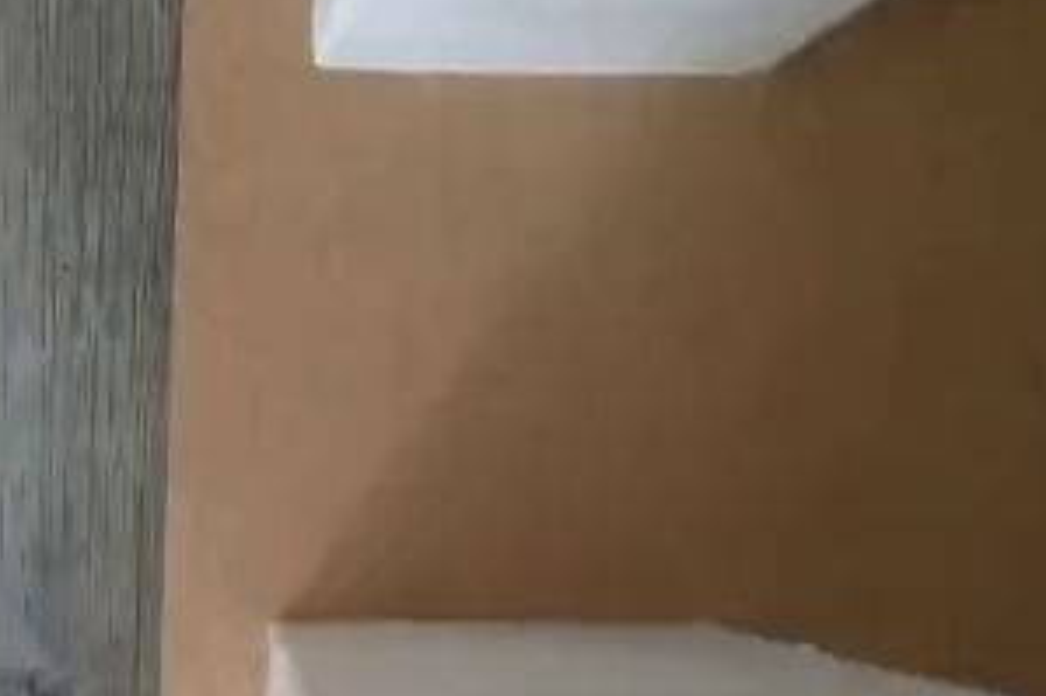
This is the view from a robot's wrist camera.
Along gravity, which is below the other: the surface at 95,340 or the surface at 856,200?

surface at 95,340

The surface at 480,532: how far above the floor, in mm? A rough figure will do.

74

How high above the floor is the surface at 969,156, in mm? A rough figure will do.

80

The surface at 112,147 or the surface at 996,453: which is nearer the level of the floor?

surface at 112,147

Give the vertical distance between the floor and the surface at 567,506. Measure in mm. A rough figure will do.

74

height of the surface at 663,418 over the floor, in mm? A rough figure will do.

75

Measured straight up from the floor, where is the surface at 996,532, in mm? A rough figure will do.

79

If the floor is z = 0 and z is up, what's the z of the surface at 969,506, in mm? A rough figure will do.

79

